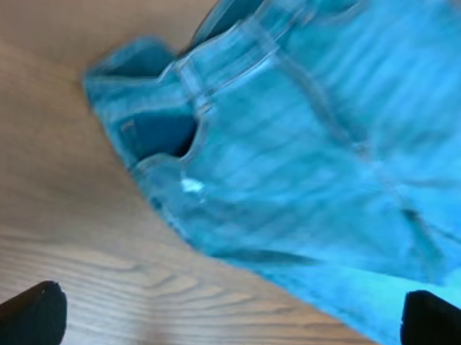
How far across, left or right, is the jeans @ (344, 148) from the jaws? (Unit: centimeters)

right 11.3 cm

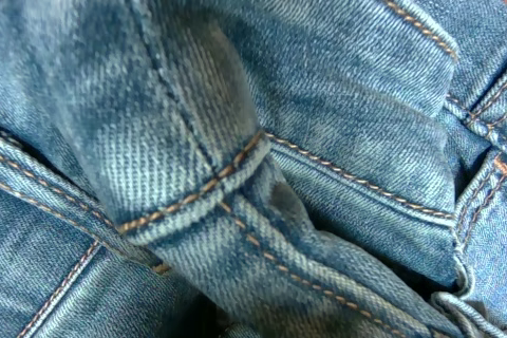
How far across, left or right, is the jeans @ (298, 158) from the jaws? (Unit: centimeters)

right 1.7 cm

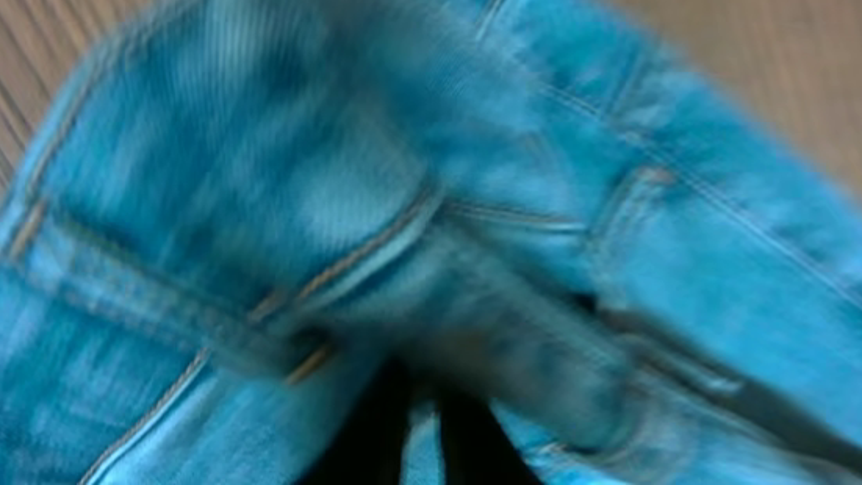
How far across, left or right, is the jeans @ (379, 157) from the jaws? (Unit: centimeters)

left 1.3 cm

